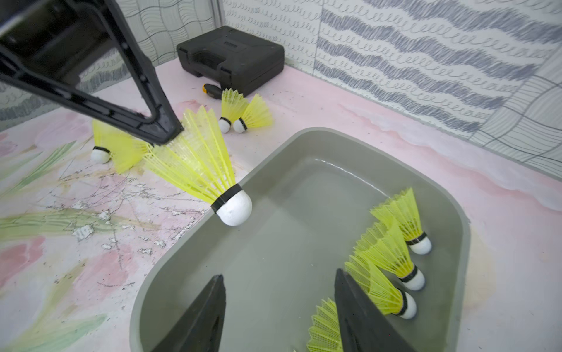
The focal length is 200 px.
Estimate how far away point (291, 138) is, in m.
0.315
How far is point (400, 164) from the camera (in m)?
0.289
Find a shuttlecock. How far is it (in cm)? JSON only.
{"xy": [399, 208], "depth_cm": 25.8}
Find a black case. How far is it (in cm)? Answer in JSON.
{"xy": [241, 60], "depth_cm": 46.6}
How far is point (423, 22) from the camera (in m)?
0.378
